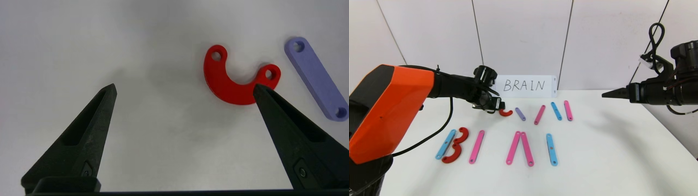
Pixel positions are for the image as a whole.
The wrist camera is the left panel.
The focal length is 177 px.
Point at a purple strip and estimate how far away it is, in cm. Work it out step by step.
Pixel: (316, 78)
Opposite edges: (290, 38), (343, 120)
Size in the image = sqrt((343 - 290)^2 + (120 - 38)^2) = 98 px
True size ≈ 8.8 cm
Depth = focal length * true size / size in the image = 177 * 8.8 / 98 = 15.9 cm
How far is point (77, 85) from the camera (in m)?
0.16
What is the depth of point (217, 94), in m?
0.16
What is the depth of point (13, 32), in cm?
15.9
